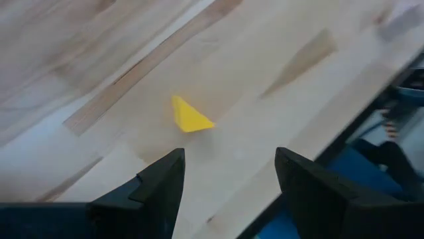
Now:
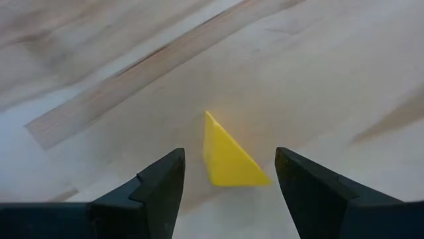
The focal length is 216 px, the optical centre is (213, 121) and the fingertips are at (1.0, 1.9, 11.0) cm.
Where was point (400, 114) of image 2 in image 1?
[284, 77]
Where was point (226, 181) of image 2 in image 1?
[191, 129]
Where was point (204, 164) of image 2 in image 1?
[176, 125]
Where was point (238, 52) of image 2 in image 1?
[185, 57]
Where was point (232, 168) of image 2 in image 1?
[193, 122]
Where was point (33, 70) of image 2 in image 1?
[62, 88]
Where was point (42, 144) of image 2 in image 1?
[74, 133]
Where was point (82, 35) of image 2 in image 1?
[89, 62]
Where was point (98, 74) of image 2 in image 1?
[102, 84]
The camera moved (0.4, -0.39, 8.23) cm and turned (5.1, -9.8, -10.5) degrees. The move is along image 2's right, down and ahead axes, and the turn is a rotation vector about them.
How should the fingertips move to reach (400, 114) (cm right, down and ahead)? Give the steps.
Same point in image 1: (284, 77)
Lens distortion: small
Without the rotation = (284, 77) rotated by (-5.1, 9.8, 10.5) degrees = (332, 112)
Parallax in x = 332 - 400 = -68 px
Pixels from centre = 332 - 213 = 119 px
Depth = (focal length * move right - pixels from centre * move ahead) / parallax = (216 * 0.4 - 119 * 8.23) / (-68) = (86.4 - 979.37) / (-68) = -892.97 / (-68) = 13.1 cm
Right of the camera: about 11.5 cm
Down from the camera: about -0.4 cm
From the fingertips = (right, down, depth) - fingertips = (11.5, -0.4, 13.1) - (1.0, 1.9, 11.0) = (10.5, -2.3, 2.1) cm
Would closing now pinch that exact spot? no
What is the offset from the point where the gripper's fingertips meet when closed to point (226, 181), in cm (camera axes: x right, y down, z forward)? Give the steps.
Same point in image 1: (191, 129)
Lens distortion: small
Without the rotation = (191, 129) rotated by (-5.1, 9.8, 10.5) degrees = (225, 147)
Parallax in y = 147 - 181 = -34 px
Pixels from centre = 147 - 121 = 26 px
Depth = (focal length * move down - pixels from centre * move ahead) / parallax = (216 * (-0.39) - 26 * 8.23) / (-34) = (-84.24 - 213.98) / (-34) = -298.22 / (-34) = 8.8 cm
Right of the camera = (x - centre x) * depth / focal length = (226 - 213) * 8.8 / 216 = 0.5 cm
Down from the camera = (y - centre y) * depth / focal length = (181 - 121) * 8.8 / 216 = 2.4 cm
From the fingertips = (right, down, depth) - fingertips = (0.5, 2.4, 8.8) - (1.0, 1.9, 11.0) = (-0.5, 0.5, -2.2) cm
Would closing now pinch that exact spot? yes
